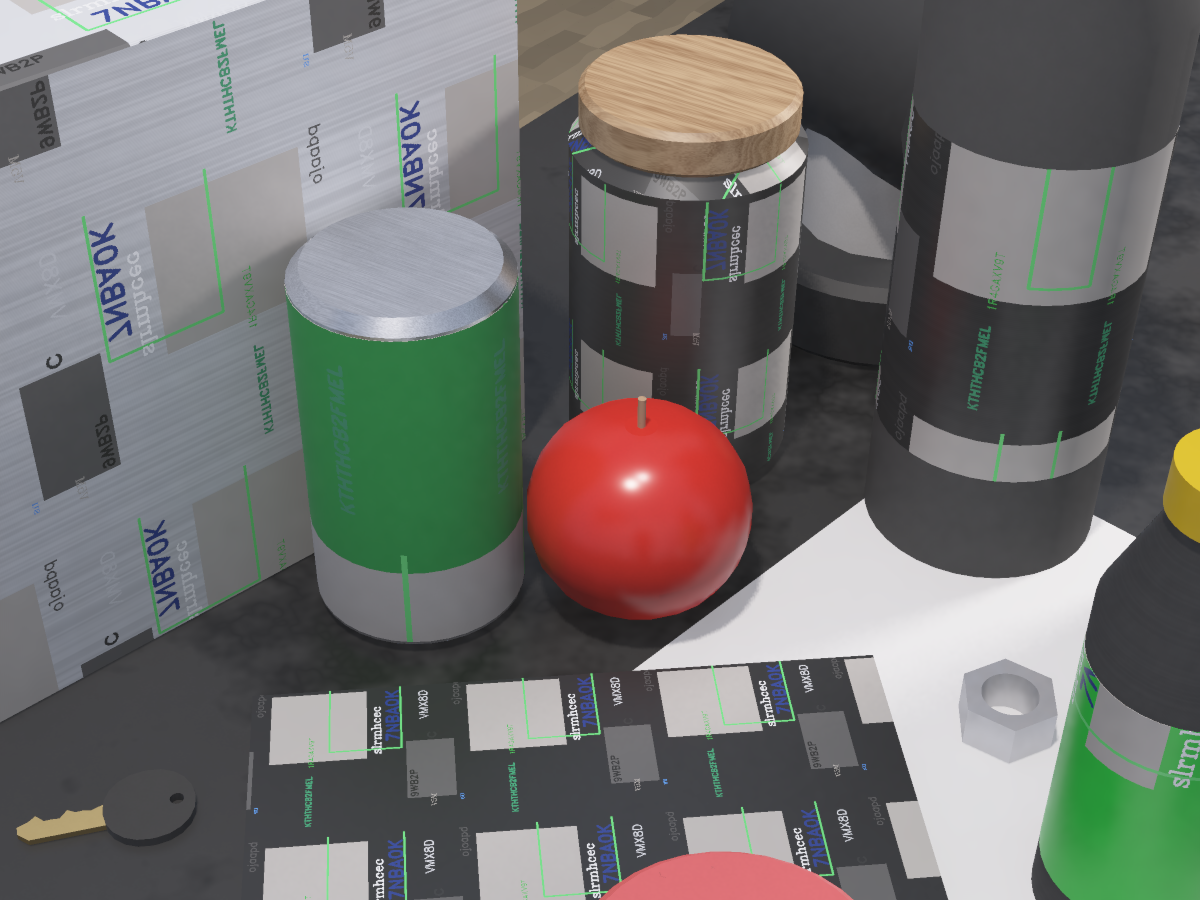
[INFO] the can at pixel (410, 421) depth estimate: 529 mm
[INFO] estimated depth of the spot at pixel (1158, 432): 677 mm
[INFO] the jar at pixel (687, 233) depth from viewpoint: 577 mm
[INFO] direct distance the can at pixel (410, 421)–the nut at pixel (1012, 694): 196 mm
[INFO] camera-to-spot at pixel (1095, 862) distance: 478 mm
[INFO] camera range to the nut at pixel (1012, 694): 563 mm
[INFO] far object the spot at pixel (410, 736) vs the spot at pixel (1123, 585): The spot at pixel (410, 736)
